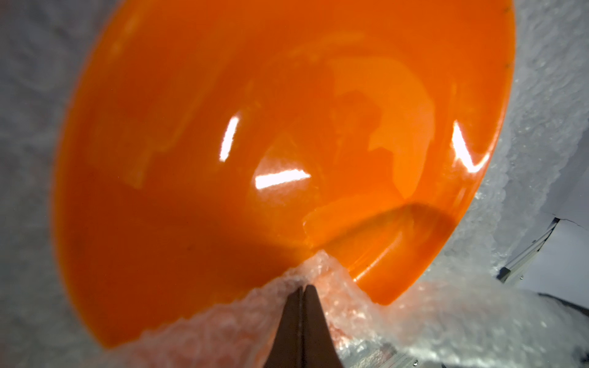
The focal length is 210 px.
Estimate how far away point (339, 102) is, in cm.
7.0
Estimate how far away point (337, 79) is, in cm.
6.6
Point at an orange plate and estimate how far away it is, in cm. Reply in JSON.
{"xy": [223, 159], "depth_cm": 6.1}
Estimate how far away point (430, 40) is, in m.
0.071
